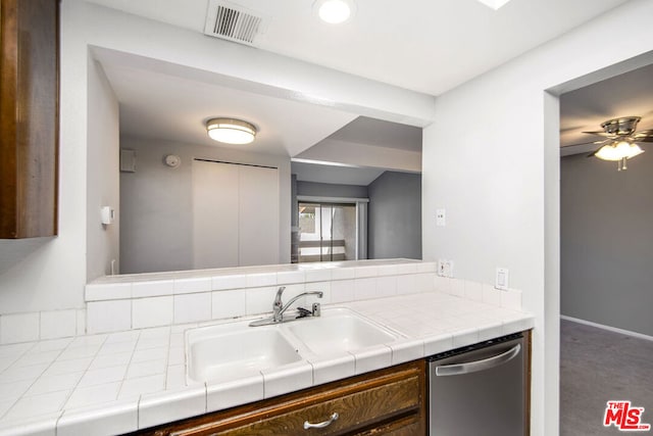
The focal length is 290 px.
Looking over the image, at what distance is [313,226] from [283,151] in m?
2.78

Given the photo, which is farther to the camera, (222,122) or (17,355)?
(222,122)

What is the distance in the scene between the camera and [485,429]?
1.34 meters

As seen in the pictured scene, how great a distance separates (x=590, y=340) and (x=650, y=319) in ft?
2.46

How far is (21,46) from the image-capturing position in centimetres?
87

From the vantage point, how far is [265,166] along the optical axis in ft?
12.1

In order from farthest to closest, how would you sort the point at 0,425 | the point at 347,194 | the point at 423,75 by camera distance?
the point at 347,194 → the point at 423,75 → the point at 0,425

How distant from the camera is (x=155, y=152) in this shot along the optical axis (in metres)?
3.06

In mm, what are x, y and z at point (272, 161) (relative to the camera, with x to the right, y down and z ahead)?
(-683, -716, 3732)

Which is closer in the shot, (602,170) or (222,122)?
(222,122)

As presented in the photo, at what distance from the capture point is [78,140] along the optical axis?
3.95ft

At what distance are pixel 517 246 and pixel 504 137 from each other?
0.62 meters

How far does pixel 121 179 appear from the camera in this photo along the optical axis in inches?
115

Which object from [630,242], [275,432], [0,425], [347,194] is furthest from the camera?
[347,194]

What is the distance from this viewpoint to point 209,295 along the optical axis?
4.71 feet

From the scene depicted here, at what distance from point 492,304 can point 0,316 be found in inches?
89.4

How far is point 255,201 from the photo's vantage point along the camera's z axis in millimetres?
3596

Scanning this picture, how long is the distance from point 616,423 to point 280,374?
8.62 ft

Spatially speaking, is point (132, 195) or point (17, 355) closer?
point (17, 355)

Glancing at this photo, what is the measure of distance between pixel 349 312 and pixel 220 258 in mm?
2224

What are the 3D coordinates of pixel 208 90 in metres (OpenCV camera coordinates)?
(-0.75, -0.81, 1.85)

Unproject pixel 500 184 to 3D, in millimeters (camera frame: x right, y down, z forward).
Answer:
(993, -192, 1670)

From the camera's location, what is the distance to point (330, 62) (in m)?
1.67
